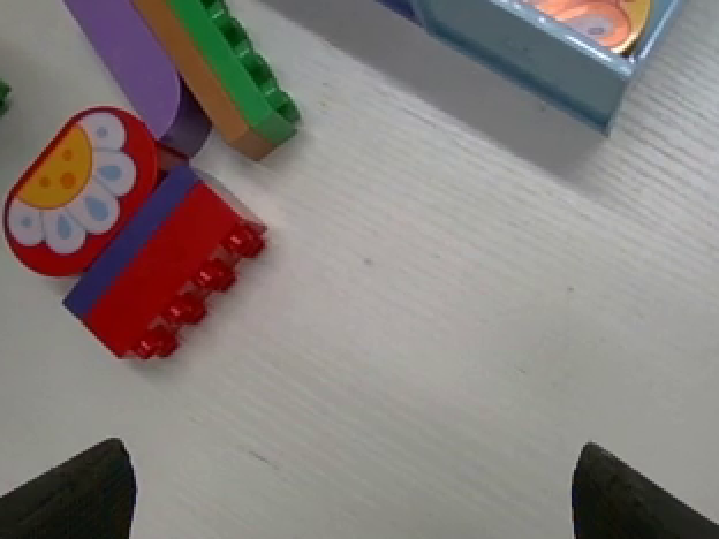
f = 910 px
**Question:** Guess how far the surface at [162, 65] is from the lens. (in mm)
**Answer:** Around 308 mm.

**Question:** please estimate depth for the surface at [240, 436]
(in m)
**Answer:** Approximately 0.33 m.

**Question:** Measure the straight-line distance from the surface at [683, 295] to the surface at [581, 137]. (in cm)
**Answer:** 6 cm

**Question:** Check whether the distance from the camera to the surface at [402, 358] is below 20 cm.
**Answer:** No.

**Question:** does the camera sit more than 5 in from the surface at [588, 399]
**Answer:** Yes.

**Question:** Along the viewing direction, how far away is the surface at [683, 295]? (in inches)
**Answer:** The depth is 12 in.

